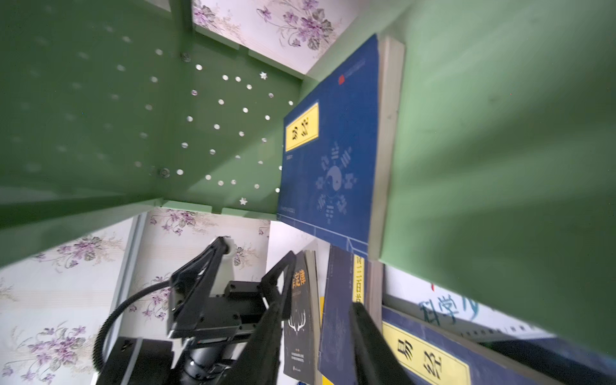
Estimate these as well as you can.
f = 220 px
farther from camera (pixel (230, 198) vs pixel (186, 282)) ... pixel (230, 198)
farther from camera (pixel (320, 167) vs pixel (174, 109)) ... pixel (174, 109)
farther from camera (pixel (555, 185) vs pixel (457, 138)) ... pixel (457, 138)
